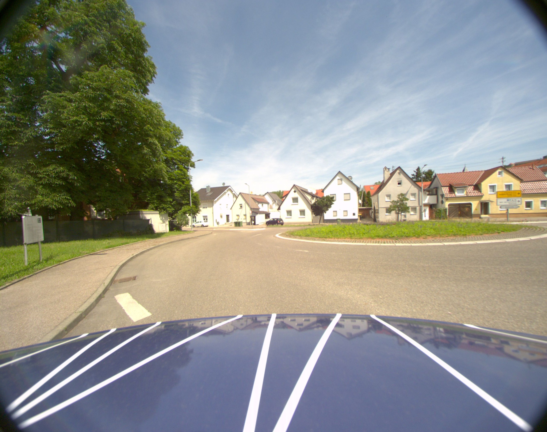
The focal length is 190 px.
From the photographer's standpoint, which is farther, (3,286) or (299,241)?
(299,241)

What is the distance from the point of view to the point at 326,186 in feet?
113

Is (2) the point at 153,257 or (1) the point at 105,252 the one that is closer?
(2) the point at 153,257

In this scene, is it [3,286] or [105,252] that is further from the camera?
[105,252]

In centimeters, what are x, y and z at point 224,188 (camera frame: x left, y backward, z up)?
(1267, -4838, 747)

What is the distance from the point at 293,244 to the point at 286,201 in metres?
28.2

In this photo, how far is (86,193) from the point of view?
14.1 meters

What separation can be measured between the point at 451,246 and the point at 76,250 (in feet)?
53.5

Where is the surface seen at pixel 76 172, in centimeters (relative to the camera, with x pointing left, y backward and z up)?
(1235, -1194, 283)

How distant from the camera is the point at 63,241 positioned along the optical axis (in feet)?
42.9

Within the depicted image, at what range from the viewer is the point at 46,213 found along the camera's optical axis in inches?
531

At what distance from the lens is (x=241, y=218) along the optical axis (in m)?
41.9

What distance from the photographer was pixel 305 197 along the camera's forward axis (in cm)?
3599

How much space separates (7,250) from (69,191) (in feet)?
15.8

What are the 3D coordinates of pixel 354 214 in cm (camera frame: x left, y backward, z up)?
(-1375, -3311, 58)

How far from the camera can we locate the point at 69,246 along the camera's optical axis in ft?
35.8

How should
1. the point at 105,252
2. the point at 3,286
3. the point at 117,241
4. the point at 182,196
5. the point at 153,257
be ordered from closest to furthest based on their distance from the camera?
the point at 3,286, the point at 153,257, the point at 105,252, the point at 117,241, the point at 182,196

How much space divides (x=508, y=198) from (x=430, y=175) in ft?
218

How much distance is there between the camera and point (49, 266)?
6.72 metres

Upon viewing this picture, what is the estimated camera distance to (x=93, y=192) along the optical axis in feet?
46.6

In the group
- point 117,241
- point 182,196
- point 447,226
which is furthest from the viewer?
point 182,196

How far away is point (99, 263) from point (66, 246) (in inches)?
214

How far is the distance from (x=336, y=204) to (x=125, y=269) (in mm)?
32087
